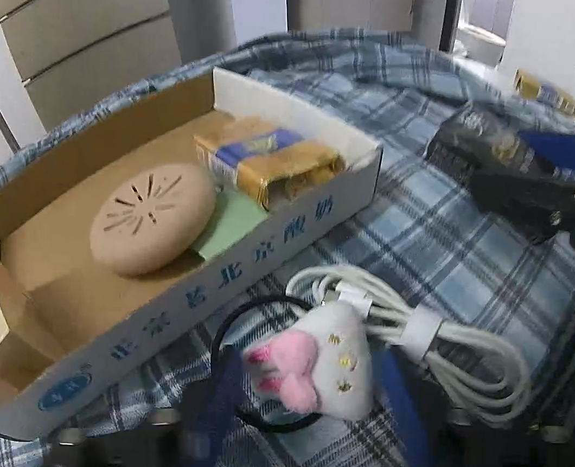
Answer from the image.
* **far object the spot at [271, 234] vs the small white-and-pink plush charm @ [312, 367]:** spot at [271, 234]
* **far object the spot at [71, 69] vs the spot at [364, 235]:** spot at [71, 69]
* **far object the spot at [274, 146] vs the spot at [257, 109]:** spot at [257, 109]
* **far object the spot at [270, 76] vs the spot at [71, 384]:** spot at [270, 76]
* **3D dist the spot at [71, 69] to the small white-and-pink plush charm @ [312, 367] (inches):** 44
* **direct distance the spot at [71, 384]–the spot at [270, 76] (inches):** 13
